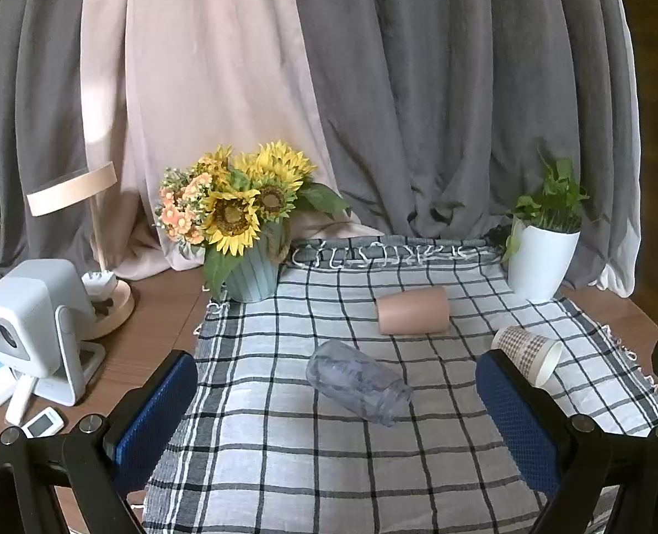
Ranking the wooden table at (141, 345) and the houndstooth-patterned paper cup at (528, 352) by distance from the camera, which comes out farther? The farther one is the wooden table.
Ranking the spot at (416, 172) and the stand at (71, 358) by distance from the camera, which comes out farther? The farther one is the spot at (416, 172).
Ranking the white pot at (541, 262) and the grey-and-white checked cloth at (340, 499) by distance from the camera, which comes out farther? The farther one is the white pot.
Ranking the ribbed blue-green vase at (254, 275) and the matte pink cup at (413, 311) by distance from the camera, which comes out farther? The farther one is the ribbed blue-green vase.
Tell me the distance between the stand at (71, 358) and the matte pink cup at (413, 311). Best guess: 514 millimeters.
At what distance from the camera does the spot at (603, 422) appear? Around 313 millimeters.
